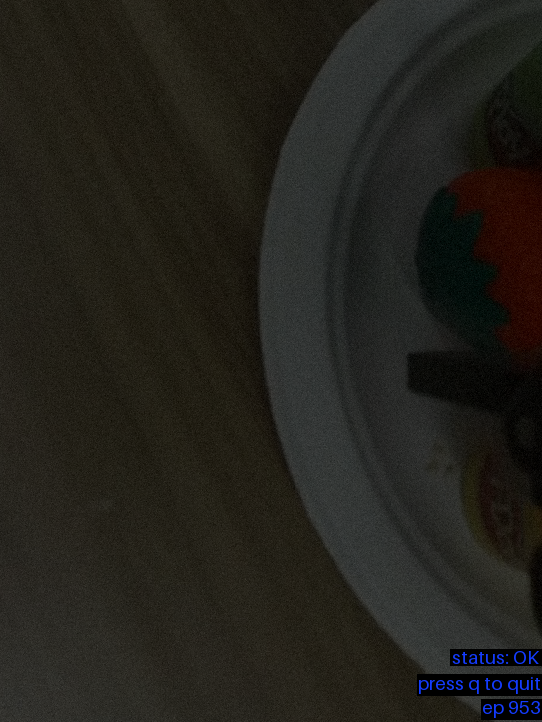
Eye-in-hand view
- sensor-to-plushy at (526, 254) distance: 18.1cm
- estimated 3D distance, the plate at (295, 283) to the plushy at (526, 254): 5.1cm
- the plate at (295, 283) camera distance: 19.5cm
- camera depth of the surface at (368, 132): 20.9cm
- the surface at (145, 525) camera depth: 19.9cm
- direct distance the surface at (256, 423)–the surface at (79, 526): 4.6cm
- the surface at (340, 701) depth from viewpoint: 20.7cm
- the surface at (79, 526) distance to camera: 19.6cm
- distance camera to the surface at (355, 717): 20.8cm
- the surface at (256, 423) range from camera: 20.8cm
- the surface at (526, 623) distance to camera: 20.2cm
